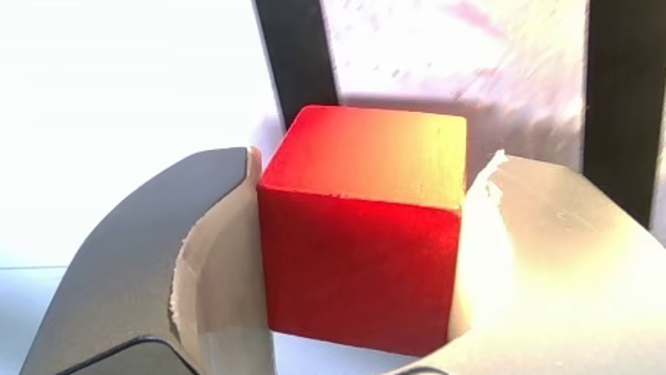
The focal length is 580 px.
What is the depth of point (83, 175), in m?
0.200
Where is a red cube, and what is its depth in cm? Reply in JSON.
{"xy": [357, 268], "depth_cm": 11.6}
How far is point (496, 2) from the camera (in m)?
0.137
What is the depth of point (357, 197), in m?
0.109
